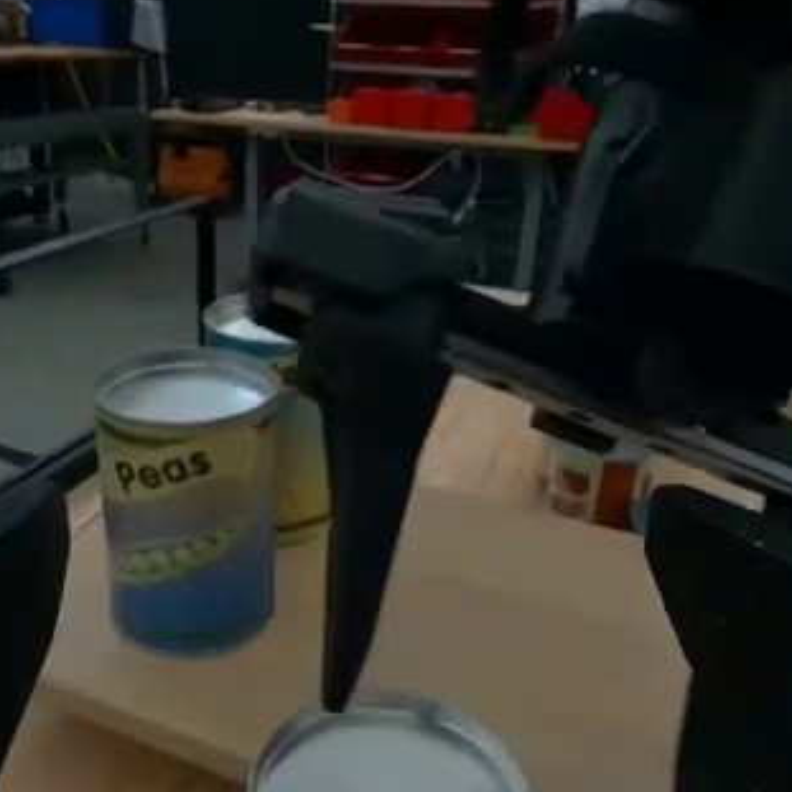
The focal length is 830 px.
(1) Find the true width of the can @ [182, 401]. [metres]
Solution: 0.064m
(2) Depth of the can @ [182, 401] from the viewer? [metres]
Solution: 0.296m
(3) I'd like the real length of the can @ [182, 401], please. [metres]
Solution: 0.117m
